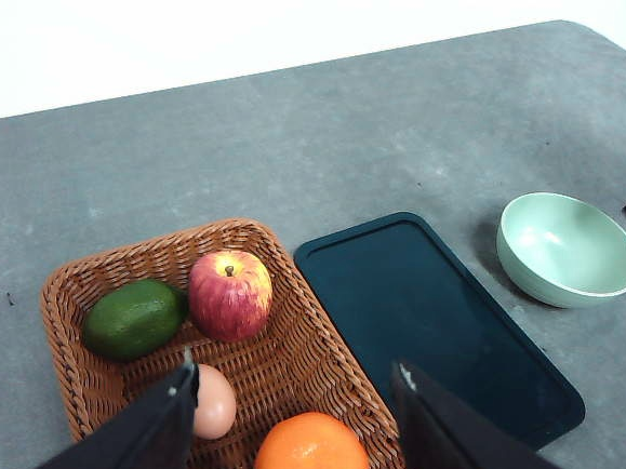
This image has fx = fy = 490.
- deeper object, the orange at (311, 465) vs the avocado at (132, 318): the avocado
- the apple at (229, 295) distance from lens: 38.5 cm
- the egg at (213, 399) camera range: 36.0 cm
